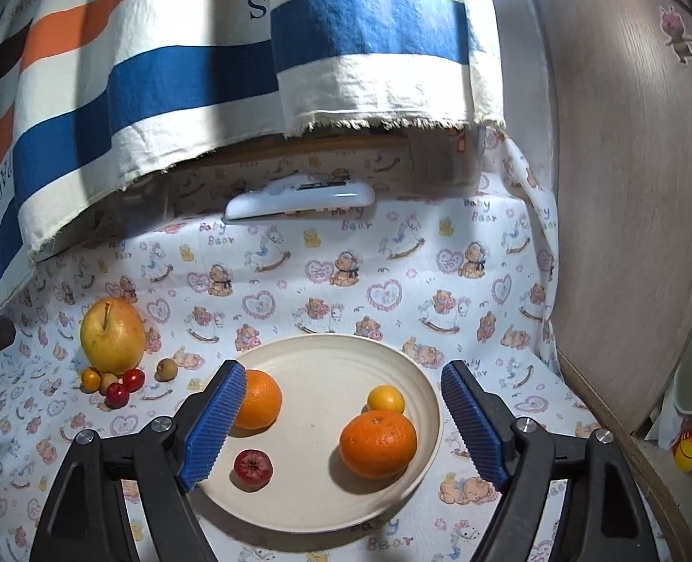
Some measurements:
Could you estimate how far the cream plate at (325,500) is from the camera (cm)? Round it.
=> 15 cm
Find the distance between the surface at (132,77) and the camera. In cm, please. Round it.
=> 15 cm
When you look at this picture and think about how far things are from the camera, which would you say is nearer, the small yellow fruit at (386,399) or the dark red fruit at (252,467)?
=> the dark red fruit
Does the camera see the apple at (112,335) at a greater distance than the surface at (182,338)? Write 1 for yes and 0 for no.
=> 0
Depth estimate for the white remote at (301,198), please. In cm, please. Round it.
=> 25 cm
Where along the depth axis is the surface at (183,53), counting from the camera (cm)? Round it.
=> 17 cm
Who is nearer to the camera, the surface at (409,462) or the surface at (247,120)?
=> the surface at (409,462)
